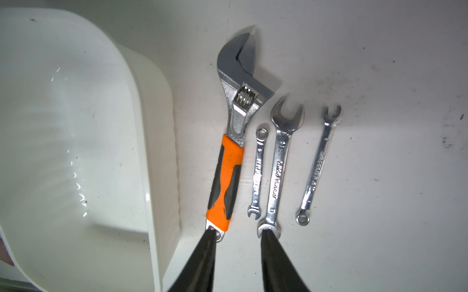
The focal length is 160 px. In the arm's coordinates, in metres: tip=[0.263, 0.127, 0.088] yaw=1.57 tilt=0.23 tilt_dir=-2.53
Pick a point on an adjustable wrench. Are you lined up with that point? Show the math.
Adjustable wrench: pixel (247, 94)
Where the gripper would land: (245, 174)
Offset right in the image ≈ 0.000 m
Offset up in the image ≈ 0.076 m
Image right, in the arm's axes = (cos(yaw), sin(yaw)) = (cos(1.57), sin(1.57)) = (0.001, 1.000)
Image up, in the arm's axes = (-sin(yaw), cos(yaw)) = (-1.000, 0.001)
Move = offset right · image right + offset up · image up = 0.000 · (0.001, 1.000) + 0.076 · (-1.000, 0.001) = (-0.076, 0.000) m
New position = tip + move = (0.263, 0.127) + (-0.076, 0.000) = (0.187, 0.127) m
Length of the move = √((-0.076)² + 0.000²) = 0.076 m
Lined up (within 0.02 m)? 0.076 ≥ 0.02, so no
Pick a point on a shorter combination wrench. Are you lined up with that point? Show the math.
Shorter combination wrench: pixel (332, 121)
Where the gripper would land: (245, 174)
Offset right in the image ≈ 0.076 m
Offset up in the image ≈ 0.055 m
Image right, in the arm's axes = (cos(yaw), sin(yaw)) = (cos(1.57), sin(1.57)) = (0.001, 1.000)
Image up, in the arm's axes = (-sin(yaw), cos(yaw)) = (-1.000, 0.001)
Move = offset right · image right + offset up · image up = 0.076 · (0.001, 1.000) + 0.055 · (-1.000, 0.001) = (-0.055, 0.076) m
New position = tip + move = (0.263, 0.127) + (-0.055, 0.076) = (0.208, 0.203) m
Length of the move = √((-0.055)² + 0.076²) = 0.094 m
Lined up (within 0.02 m)? 0.094 ≥ 0.02, so no
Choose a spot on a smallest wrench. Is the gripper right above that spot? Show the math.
Smallest wrench: pixel (262, 132)
Where the gripper would land: (245, 174)
Offset right in the image ≈ 0.015 m
Offset up in the image ≈ 0.043 m
Image right, in the arm's axes = (cos(yaw), sin(yaw)) = (cos(1.57), sin(1.57)) = (0.001, 1.000)
Image up, in the arm's axes = (-sin(yaw), cos(yaw)) = (-1.000, 0.001)
Move = offset right · image right + offset up · image up = 0.015 · (0.001, 1.000) + 0.043 · (-1.000, 0.001) = (-0.043, 0.015) m
New position = tip + move = (0.263, 0.127) + (-0.043, 0.015) = (0.220, 0.142) m
Length of the move = √((-0.043)² + 0.015²) = 0.046 m
Lined up (within 0.02 m)? 0.046 ≥ 0.02, so no
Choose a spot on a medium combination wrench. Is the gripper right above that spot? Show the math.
Medium combination wrench: pixel (286, 126)
Where the gripper would land: (245, 174)
Offset right in the image ≈ 0.037 m
Offset up in the image ≈ 0.050 m
Image right, in the arm's axes = (cos(yaw), sin(yaw)) = (cos(1.57), sin(1.57)) = (0.001, 1.000)
Image up, in the arm's axes = (-sin(yaw), cos(yaw)) = (-1.000, 0.001)
Move = offset right · image right + offset up · image up = 0.037 · (0.001, 1.000) + 0.050 · (-1.000, 0.001) = (-0.050, 0.037) m
New position = tip + move = (0.263, 0.127) + (-0.050, 0.037) = (0.213, 0.164) m
Length of the move = √((-0.050)² + 0.037²) = 0.062 m
Lined up (within 0.02 m)? 0.062 ≥ 0.02, so no
